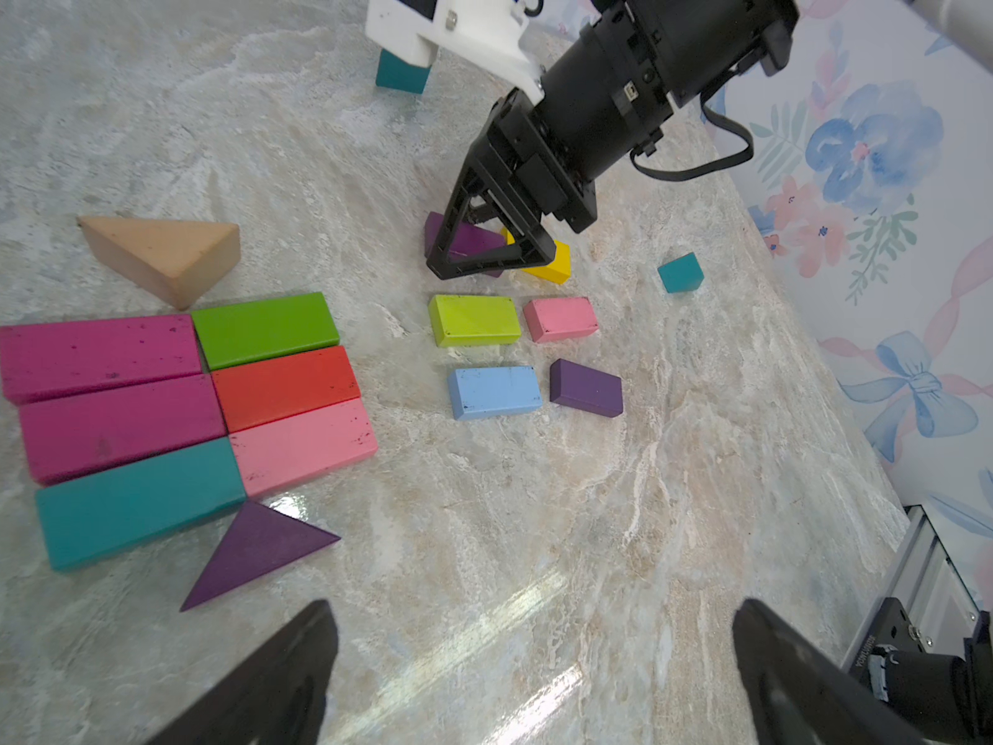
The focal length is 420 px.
The real-world width of the tan prism @ <164, 255> is close to 0.03 m.
Between the purple prism @ <254, 554> and the rectangle @ <208, 399>, the distance is 0.07 m.
